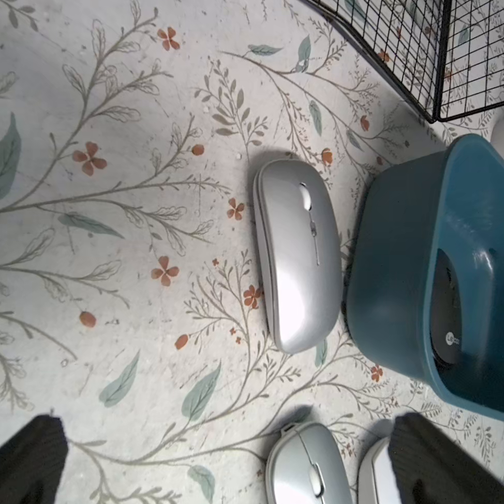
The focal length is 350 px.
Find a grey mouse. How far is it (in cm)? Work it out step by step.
Location: (294, 211)
Edge pixels: (288, 160), (310, 347)
Size in pixels = √((310 - 288)² + (347 - 160)²) = 188 px
Actual size ≈ 10.7 cm
Depth = focal length × actual size / size in pixels = 350 × 10.7 / 188 = 19.9 cm
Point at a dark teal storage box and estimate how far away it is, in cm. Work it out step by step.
Location: (411, 209)
Edge pixels: (445, 400), (490, 144)
Size in pixels = √((490 - 445)² + (400 - 144)²) = 260 px
Actual size ≈ 16.2 cm
Depth = focal length × actual size / size in pixels = 350 × 16.2 / 260 = 21.8 cm
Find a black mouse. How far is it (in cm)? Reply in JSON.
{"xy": [446, 300], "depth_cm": 27.1}
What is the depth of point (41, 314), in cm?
14.9
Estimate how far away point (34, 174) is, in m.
0.15
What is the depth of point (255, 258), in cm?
21.2
